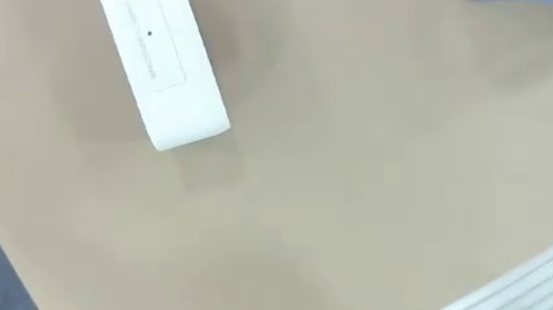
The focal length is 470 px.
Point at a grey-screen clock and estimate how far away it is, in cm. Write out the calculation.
Position in the image: (158, 39)
Edge pixels: (118, 51), (197, 23)
Size in the image = √((197 − 118)² + (51 − 23)²) = 84 px
Physical size ≈ 4.7 cm
Distance = focal length × physical size / size in the image = 470 × 4.7 / 84 = 26.3 cm
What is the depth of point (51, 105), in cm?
32.4
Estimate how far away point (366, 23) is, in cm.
31.9
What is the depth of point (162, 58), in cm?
25.1
